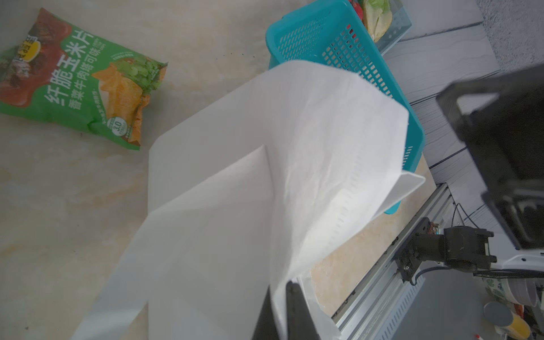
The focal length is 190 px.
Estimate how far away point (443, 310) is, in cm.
52.2
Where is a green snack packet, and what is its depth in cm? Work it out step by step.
Location: (79, 79)
Endpoints: (61, 124), (93, 34)
Span in pixels = √((93 − 61)² + (124 − 34)²) = 96 px
Actual span ≈ 10.6 cm
Depth = focal length × actual span ÷ span in pixels = 190 × 10.6 ÷ 96 = 21.0 cm
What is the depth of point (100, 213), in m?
0.228
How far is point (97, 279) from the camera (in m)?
0.218
